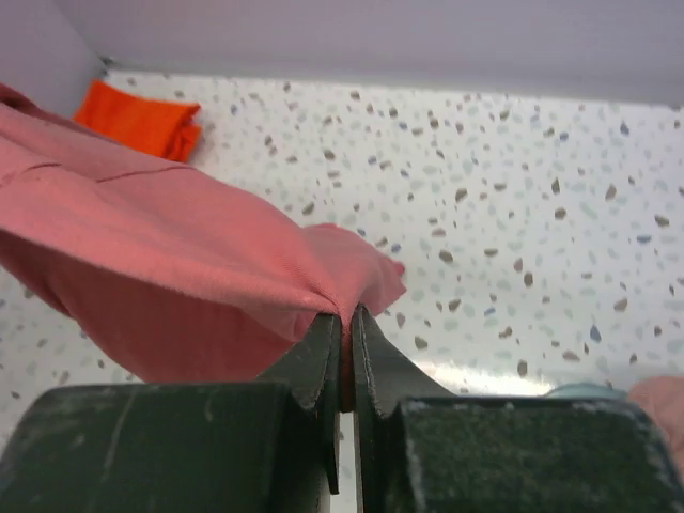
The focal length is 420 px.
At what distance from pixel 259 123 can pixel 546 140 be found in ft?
1.54

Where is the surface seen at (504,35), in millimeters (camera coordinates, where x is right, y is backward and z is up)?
(230, -620, 338)

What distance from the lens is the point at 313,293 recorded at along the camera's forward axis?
5.42 inches

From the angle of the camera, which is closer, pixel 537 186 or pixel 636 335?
pixel 636 335

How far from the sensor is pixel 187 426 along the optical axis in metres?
0.03

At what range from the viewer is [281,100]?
0.74 metres

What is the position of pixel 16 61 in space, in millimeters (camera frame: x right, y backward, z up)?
(-568, -707, 343)

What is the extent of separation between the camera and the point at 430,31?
639 mm

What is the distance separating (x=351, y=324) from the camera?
0.407 feet

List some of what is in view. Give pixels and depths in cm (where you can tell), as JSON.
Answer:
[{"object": "pink t-shirt", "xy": [183, 246]}, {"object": "folded orange t-shirt", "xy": [140, 120], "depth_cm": 70.1}]

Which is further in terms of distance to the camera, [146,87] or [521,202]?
[146,87]

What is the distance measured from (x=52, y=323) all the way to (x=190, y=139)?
352mm

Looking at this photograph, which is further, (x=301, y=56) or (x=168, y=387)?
(x=301, y=56)

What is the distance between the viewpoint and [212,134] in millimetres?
729

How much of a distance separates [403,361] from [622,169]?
0.66 meters

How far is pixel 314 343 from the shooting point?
4.05 inches

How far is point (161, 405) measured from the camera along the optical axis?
0.03 m

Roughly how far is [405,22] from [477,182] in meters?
0.27
